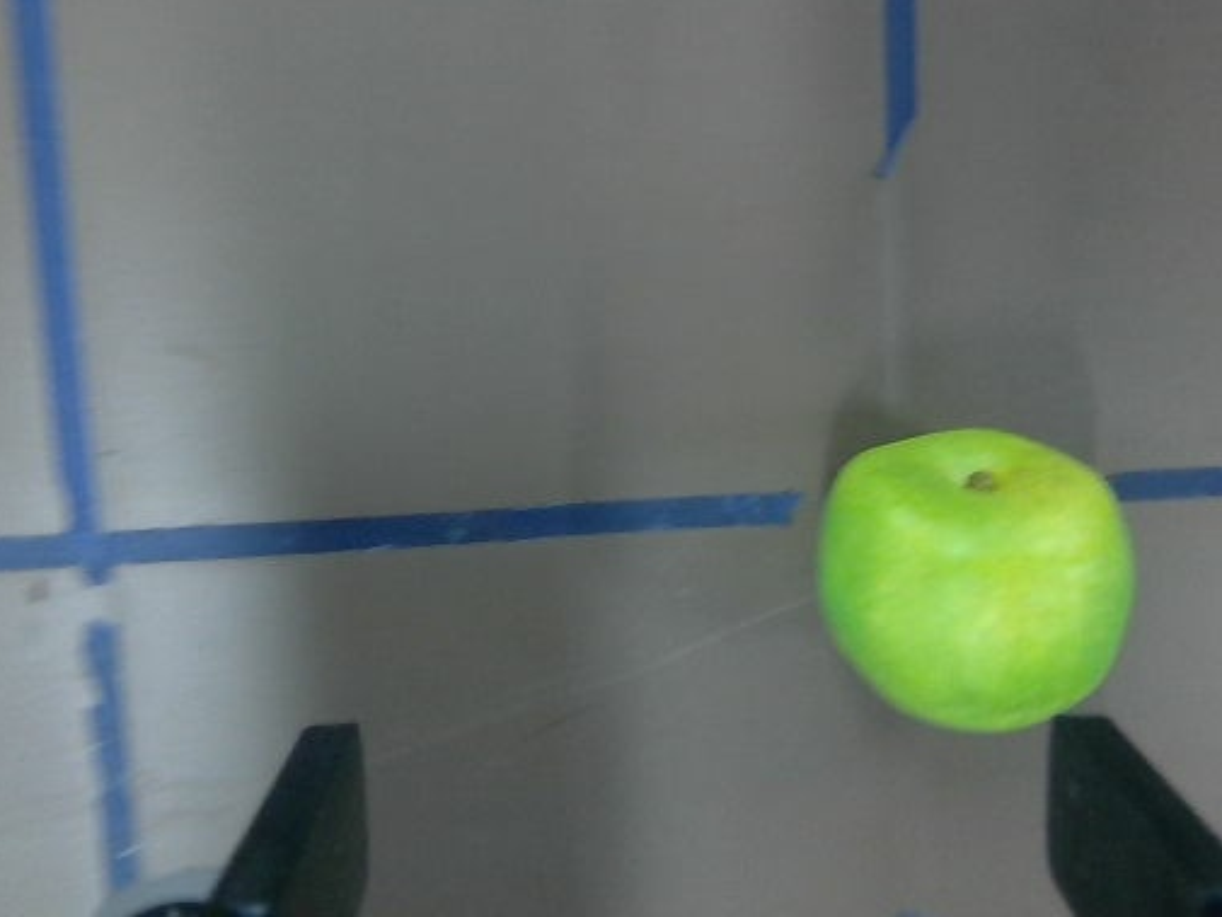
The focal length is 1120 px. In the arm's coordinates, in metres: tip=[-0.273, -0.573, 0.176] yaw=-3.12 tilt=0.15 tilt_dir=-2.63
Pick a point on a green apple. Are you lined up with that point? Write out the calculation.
Green apple: pixel (973, 543)
Going straight down, the gripper lands at: (580, 510)
Error right in the picture ~ 0.091 m
Error up in the picture ~ 0.001 m
Picture right, in the arm's axes = (cos(yaw), sin(yaw)) = (cos(-3.12), sin(-3.12)) = (-1.000, -0.022)
Picture up, in the arm's axes = (-sin(yaw), cos(yaw)) = (0.022, -1.000)
Move = error right * picture right + error up * picture up = 0.091 * (-1.000, -0.022) + 0.001 * (0.022, -1.000) = (-0.091, -0.003) m
Target = tip + move = (-0.273, -0.573) + (-0.091, -0.003) = (-0.364, -0.576) m
Distance to move = sqrt((-0.091)**2 + (-0.003)**2) = 0.091 m
Lined up (within 0.02 m)? 0.091 >= 0.02, so no
